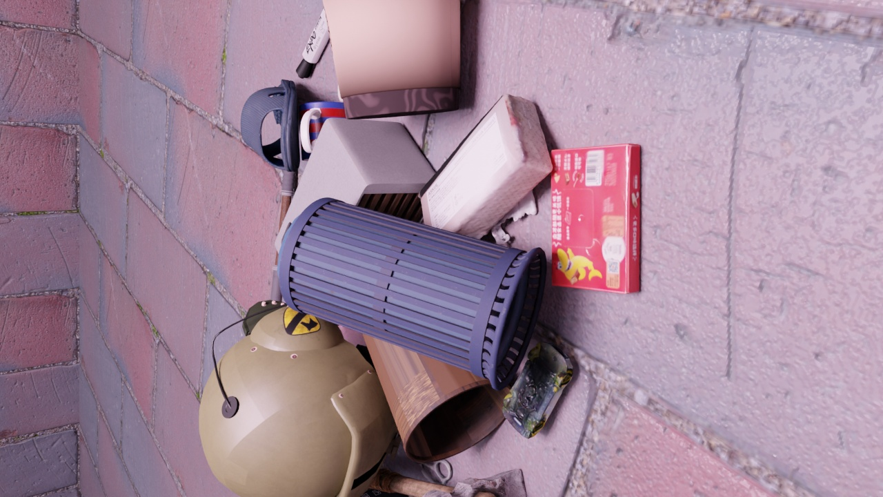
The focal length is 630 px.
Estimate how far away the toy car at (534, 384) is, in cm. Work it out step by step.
Endpoints: (559, 350), (514, 428)
True span ≈ 9.2 cm
Span in the image = √((559 - 514)² + (428 - 350)²) = 90 px
Depth = focal length · true span / span in the image = 630 · 9.2 / 90 = 64.4 cm
